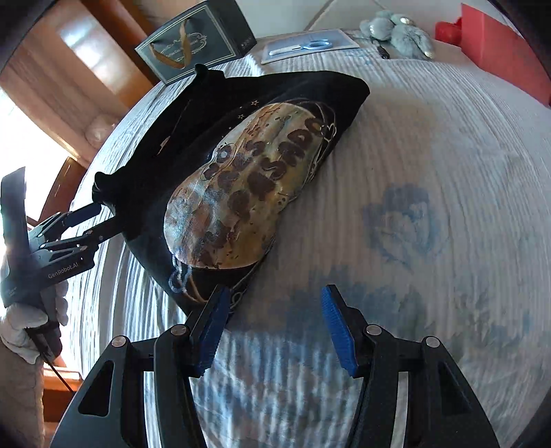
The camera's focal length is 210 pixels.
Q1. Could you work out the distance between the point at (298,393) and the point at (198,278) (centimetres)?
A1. About 10.6 centimetres

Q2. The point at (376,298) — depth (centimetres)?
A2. About 12.5 centimetres

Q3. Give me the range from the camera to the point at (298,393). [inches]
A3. About 4.6 inches

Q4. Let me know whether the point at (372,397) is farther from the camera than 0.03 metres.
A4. Yes

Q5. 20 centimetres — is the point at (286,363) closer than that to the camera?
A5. Yes

